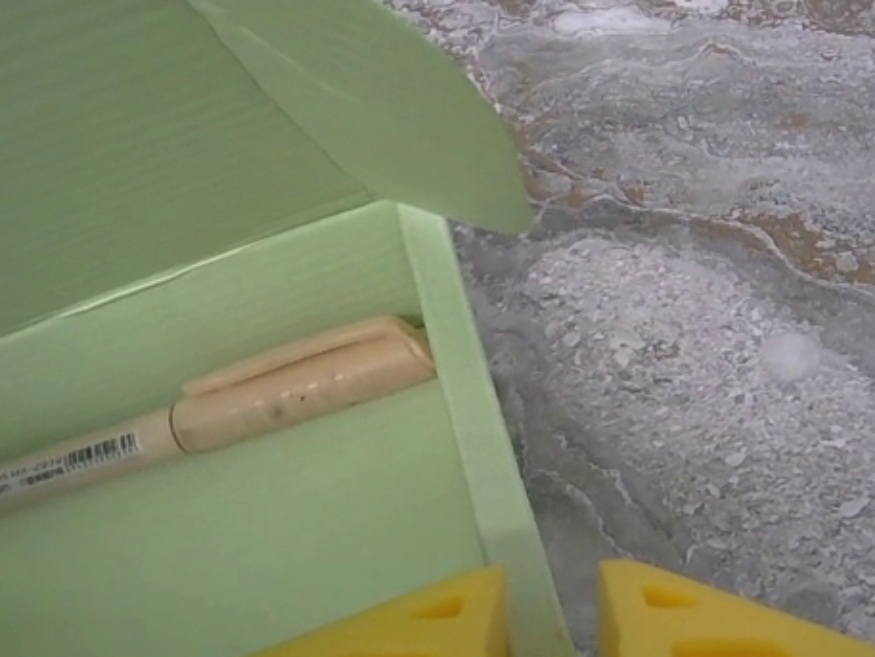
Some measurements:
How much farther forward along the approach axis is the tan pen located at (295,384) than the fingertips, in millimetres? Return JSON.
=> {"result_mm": 69}
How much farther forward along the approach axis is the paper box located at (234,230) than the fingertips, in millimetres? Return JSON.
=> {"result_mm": 71}
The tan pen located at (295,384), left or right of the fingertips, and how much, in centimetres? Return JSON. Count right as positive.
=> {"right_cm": -5.4}
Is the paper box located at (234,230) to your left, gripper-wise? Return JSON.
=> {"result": true}
